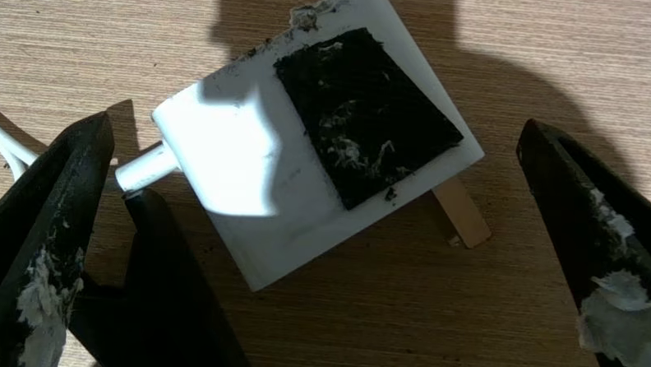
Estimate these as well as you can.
Q1. Can you tell if the adapter at (239, 182) is closer to the camera than the point at (276, 344)?
A1. Yes

Q2. The point at (204, 23) or the point at (184, 112), which one's closer?
A2. The point at (184, 112)

Q3. How far would I have to move to get from the point at (592, 226) to the point at (276, 344) in a straight line?
A3. 78 mm

Q4. Measure the adapter at (239, 182) to the point at (184, 112), straight line.
A4. 18 mm

Q5. So how far away from us is the point at (295, 363) in this picture?
A5. 128 mm

Q6. Estimate the distance from the camera to the point at (197, 165).
A6. 102 mm

